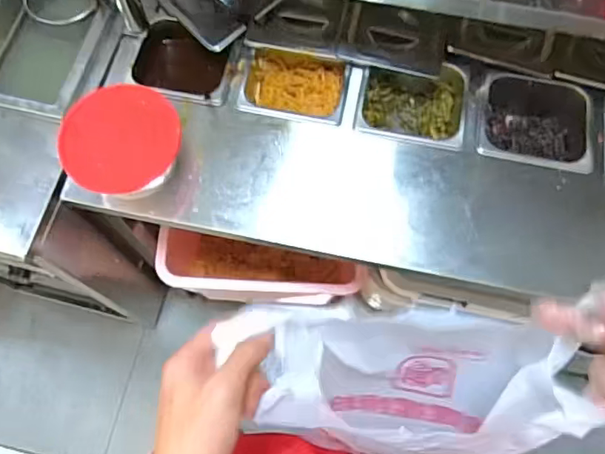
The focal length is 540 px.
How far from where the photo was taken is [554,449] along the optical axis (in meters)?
1.348

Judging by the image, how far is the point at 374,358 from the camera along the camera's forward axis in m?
0.554

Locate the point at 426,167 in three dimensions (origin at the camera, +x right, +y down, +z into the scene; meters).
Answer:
(0.183, -0.088, 0.808)

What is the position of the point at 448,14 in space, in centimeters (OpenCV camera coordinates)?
(23.3, -34.0, 86.2)

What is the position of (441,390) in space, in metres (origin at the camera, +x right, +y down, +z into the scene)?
(0.151, 0.177, 0.607)

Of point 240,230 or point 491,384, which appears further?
point 240,230

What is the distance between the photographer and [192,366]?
0.411 m

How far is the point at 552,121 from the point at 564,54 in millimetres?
110

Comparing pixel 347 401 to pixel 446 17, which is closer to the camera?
pixel 347 401

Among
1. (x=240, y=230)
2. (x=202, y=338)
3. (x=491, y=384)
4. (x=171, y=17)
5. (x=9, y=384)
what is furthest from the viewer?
(x=9, y=384)

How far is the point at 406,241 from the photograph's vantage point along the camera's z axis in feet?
2.671

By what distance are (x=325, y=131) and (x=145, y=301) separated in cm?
82.2

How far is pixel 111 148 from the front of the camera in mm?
748

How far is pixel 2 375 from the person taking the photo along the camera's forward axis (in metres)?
1.428

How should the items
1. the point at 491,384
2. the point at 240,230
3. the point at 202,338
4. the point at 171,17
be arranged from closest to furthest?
1. the point at 202,338
2. the point at 491,384
3. the point at 240,230
4. the point at 171,17

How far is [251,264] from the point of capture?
4.189ft

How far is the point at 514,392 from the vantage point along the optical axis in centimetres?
48.7

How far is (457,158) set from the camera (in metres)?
0.811

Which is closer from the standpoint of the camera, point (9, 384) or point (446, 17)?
point (446, 17)

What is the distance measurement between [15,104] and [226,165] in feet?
1.140

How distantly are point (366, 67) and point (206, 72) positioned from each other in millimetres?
275

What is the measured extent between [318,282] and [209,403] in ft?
3.062

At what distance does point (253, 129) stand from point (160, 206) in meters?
0.184
